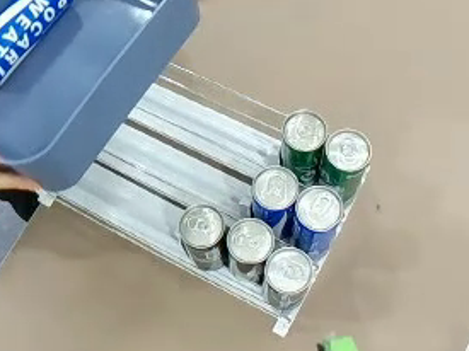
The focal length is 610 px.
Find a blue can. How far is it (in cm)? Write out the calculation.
Position in the image: (12, 34)
Edges: (3, 14), (37, 43)
Apparent span = √((37 - 3)² + (43 - 14)²) = 45 px
Actual span ≈ 4.9 cm
Depth = focal length · actual span / apparent span = 610 · 4.9 / 45 = 66.4 cm
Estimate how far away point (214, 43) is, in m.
0.903
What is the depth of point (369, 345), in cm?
70.7
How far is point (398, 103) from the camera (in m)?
0.824
